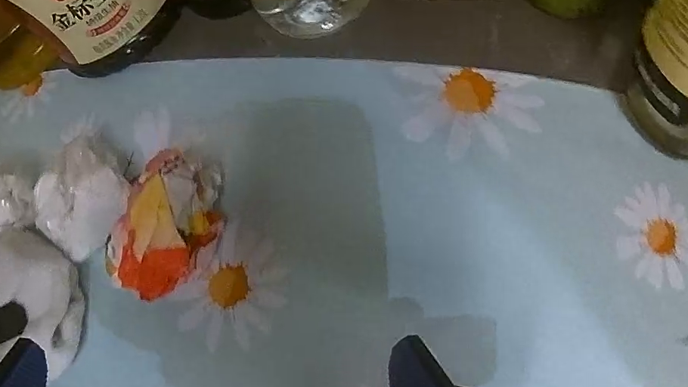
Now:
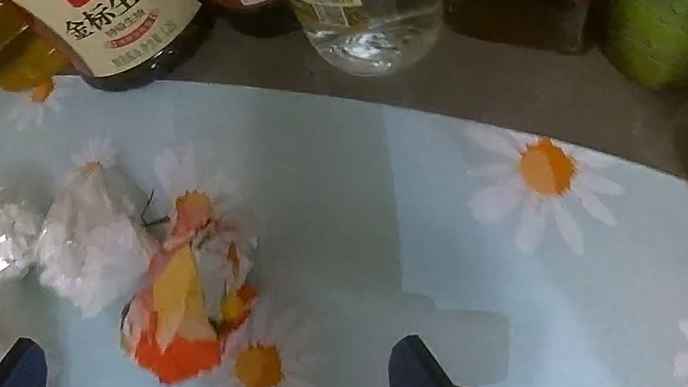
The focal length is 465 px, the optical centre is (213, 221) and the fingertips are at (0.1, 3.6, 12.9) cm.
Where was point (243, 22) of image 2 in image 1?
[204, 7]
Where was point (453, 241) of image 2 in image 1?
[390, 160]
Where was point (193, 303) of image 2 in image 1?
[162, 215]
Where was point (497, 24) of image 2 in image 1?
out of view
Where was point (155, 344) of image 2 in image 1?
[133, 256]
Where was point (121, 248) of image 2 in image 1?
[105, 191]
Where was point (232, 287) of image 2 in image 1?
[198, 207]
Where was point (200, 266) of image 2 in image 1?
[168, 185]
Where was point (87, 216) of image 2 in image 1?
[75, 167]
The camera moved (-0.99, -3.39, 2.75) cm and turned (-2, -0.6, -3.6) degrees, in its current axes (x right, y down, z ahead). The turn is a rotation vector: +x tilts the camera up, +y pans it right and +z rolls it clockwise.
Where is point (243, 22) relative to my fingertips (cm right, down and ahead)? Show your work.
Match in image 1: (204, 7)
Lens distortion: too large to triangulate
Estimated depth ≈ 22.0 cm
Right of the camera ≈ 1.5 cm
Down from the camera ≈ -10.1 cm
From the fingertips = (right, down, depth) - fingertips = (1.5, -10.1, 22.0) - (0.1, 3.6, 12.9) = (1.4, -13.7, 9.1) cm
Between the fingers? no
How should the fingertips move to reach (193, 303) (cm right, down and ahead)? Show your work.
Match in image 1: (162, 215)
Lens distortion: small
With the camera's turn undone = (162, 215) rotated by (2, 0.6, 3.6) degrees = (168, 196)
Shift in y = 196 - 303 = -107 px
Pixels from centre = 196 - 221 = -25 px
Depth = (focal length * move down - pixels from centre * move ahead) / shift = (465 * (-3.39) - (-25) * 2.75) / (-107) = (-1576.35 - (-68.75)) / (-107) = -1507.6 / (-107) = 14.1 cm
Right of the camera = (x - centre x) * depth / focal length = (193 - 213) * 14.1 / 465 = -0.6 cm
Down from the camera = (y - centre y) * depth / focal length = (303 - 221) * 14.1 / 465 = 2.5 cm
From the fingertips = (right, down, depth) - fingertips = (-0.6, 2.5, 14.1) - (0.1, 3.6, 12.9) = (-0.7, -1.1, 1.2) cm
Between the fingers? maybe
